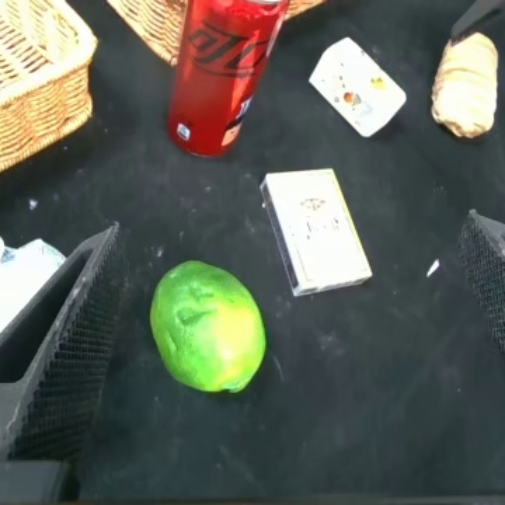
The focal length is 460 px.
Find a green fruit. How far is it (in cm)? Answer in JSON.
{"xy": [204, 313], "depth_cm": 25.2}
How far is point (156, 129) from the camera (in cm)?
36.1
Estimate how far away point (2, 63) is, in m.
0.333
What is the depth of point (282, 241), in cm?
34.4
